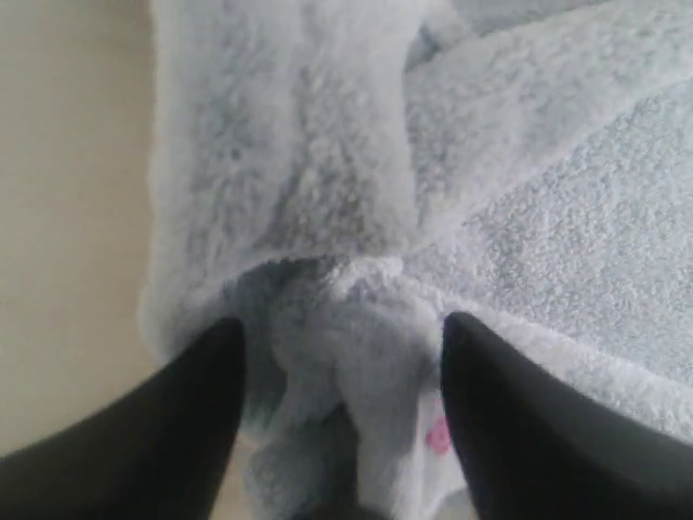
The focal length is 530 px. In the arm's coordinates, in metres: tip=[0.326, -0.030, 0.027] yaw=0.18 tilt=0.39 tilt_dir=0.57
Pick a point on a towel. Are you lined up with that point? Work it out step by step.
Towel: at (422, 141)
Going straight down, the gripper lands at: (332, 354)
Error right in the picture ≈ 0.033 m
Error up in the picture ≈ 0.051 m
Picture right, in the arm's axes = (cos(yaw), sin(yaw)) = (cos(0.18), sin(0.18)) = (0.984, 0.179)
Picture up, in the arm's axes = (-sin(yaw), cos(yaw)) = (-0.179, 0.984)
Move = error right × picture right + error up × picture up = 0.033 × (0.984, 0.179) + 0.051 × (-0.179, 0.984) = (0.023, 0.056) m
New position = tip + move = (0.326, -0.030) + (0.023, 0.056) = (0.349, 0.026) m
Distance to move = √(0.023² + 0.056²) = 0.061 m
Lined up (within 0.02 m)? 0.061 ≥ 0.02, so no
